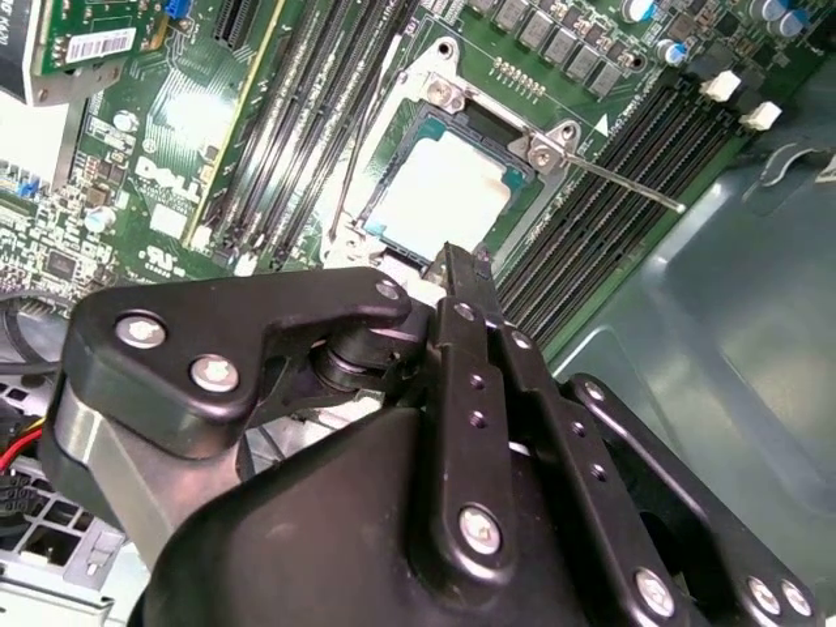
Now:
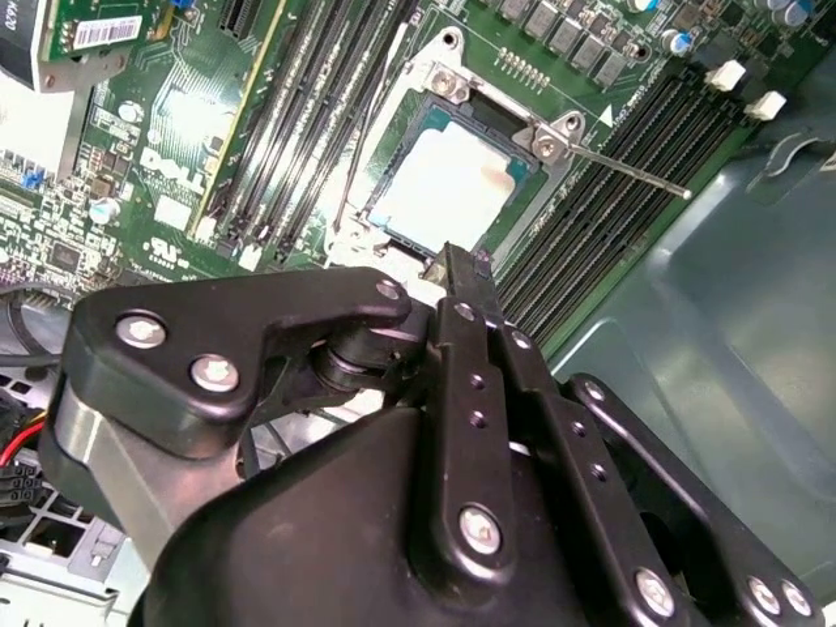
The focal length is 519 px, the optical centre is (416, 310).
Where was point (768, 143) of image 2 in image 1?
[764, 152]
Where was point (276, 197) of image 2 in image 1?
[271, 206]
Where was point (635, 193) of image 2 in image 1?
[630, 203]
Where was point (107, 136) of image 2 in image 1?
[102, 145]
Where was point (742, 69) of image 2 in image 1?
[737, 80]
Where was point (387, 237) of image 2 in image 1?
[383, 245]
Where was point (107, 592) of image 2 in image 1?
[103, 600]
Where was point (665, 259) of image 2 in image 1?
[661, 267]
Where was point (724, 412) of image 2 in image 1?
[719, 423]
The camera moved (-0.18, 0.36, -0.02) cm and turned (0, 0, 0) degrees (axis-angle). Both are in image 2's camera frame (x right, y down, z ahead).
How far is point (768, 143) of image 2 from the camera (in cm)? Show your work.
In image 1: (764, 152)
Lens distortion: small
Corrected for the turn = (764, 152) rotated by (0, 0, 0) degrees = (764, 152)
Disparity in y = 152 - 143 = 9 px, too small to triangulate
Estimated depth ≈ 19.3 cm
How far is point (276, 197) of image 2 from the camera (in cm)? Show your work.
In image 1: (271, 206)
Lens distortion: small
Corrected for the turn = (271, 206) rotated by (0, 0, 0) degrees = (271, 206)
Disparity in y = 206 - 197 = 9 px, too small to triangulate
Estimated depth ≈ 21.2 cm
